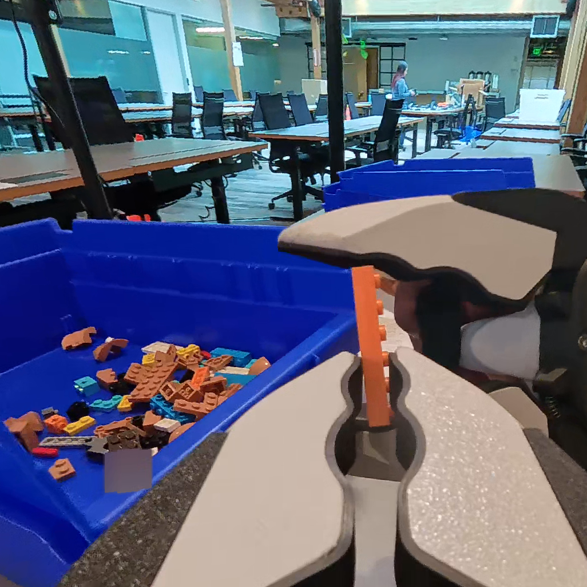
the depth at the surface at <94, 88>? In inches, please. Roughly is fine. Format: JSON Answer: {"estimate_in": 129}
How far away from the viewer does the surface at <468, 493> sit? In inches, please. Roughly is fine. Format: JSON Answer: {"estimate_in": 3}
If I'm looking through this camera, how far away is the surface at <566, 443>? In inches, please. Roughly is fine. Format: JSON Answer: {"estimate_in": 6}
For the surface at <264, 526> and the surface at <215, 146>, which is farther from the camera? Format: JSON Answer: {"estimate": "surface at <215, 146>"}
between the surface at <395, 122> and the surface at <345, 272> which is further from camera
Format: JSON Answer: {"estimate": "surface at <395, 122>"}
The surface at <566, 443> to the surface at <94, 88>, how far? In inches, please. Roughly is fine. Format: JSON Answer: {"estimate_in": 140}
